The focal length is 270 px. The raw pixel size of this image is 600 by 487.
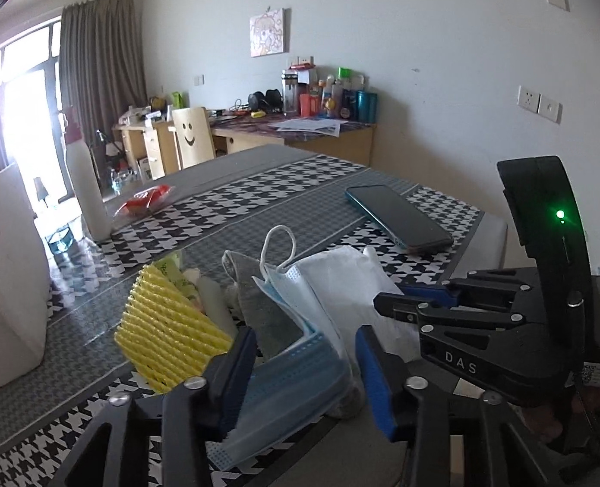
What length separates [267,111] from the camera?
48.94 inches

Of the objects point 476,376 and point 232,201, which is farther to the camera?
point 232,201

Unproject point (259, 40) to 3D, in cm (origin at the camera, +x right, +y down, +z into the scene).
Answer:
(-25.0, -124.6, 126.2)

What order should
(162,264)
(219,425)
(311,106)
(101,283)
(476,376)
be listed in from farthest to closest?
1. (311,106)
2. (101,283)
3. (162,264)
4. (476,376)
5. (219,425)

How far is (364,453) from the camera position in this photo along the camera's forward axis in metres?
0.113

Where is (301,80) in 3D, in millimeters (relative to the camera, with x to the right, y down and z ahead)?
(6, -814, 1149)

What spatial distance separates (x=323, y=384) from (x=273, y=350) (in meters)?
0.057

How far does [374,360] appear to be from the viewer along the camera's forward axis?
0.089m

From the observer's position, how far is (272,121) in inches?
40.28

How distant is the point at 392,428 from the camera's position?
59 mm

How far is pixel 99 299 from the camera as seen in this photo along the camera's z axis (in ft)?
0.692

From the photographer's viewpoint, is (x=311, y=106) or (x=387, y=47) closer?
(x=387, y=47)

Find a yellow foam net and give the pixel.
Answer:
(165, 334)

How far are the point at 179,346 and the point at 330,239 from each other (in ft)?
0.654

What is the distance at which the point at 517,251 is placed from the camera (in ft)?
2.840

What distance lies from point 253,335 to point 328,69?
136.9 centimetres

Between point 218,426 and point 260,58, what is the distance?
1777 mm

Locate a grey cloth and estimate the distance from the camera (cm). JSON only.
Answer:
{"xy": [260, 304], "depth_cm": 17.8}

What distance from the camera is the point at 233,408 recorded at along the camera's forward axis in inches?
2.92
